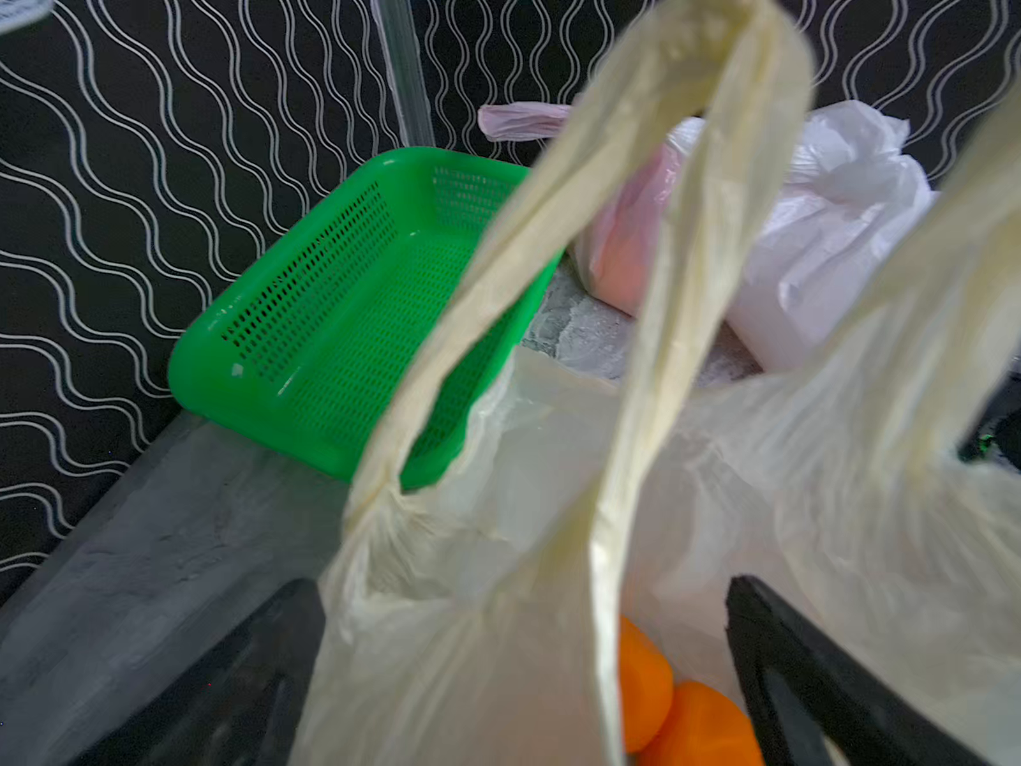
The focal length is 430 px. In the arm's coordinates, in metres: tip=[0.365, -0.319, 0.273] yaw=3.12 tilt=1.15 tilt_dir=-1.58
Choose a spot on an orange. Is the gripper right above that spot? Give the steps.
Orange: at (706, 735)
Spot straight below the gripper: (543, 693)
Gap right in the picture ≈ 0.087 m
Gap up in the picture ≈ -0.021 m
Picture right, in the arm's axes = (cos(yaw), sin(yaw)) = (cos(3.12), sin(3.12)) = (-1.000, 0.022)
Picture up, in the arm's axes = (-sin(yaw), cos(yaw)) = (-0.022, -1.000)
Move = gap right × picture right + gap up × picture up = 0.087 × (-1.000, 0.022) + (-0.021) × (-0.022, -1.000) = (-0.087, 0.023) m
New position = tip + move = (0.365, -0.319) + (-0.087, 0.023) = (0.278, -0.296) m
Distance to move = √((-0.087)² + 0.023²) = 0.090 m
Lined up (within 0.02 m)? 0.090 ≥ 0.02, so no
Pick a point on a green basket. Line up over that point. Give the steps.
Green basket: at (293, 357)
Spot straight below the gripper: (543, 693)
Gap right in the picture ≈ -0.252 m
Gap up in the picture ≈ 0.263 m
Picture right, in the arm's axes = (cos(yaw), sin(yaw)) = (cos(3.12), sin(3.12)) = (-1.000, 0.022)
Picture up, in the arm's axes = (-sin(yaw), cos(yaw)) = (-0.022, -1.000)
Move = gap right × picture right + gap up × picture up = -0.252 × (-1.000, 0.022) + 0.263 × (-0.022, -1.000) = (0.246, -0.269) m
New position = tip + move = (0.365, -0.319) + (0.246, -0.269) = (0.611, -0.588) m
Distance to move = √(0.246² + (-0.269)²) = 0.365 m
Lined up already (within 0.02 m)? 0.365 ≥ 0.02, so no
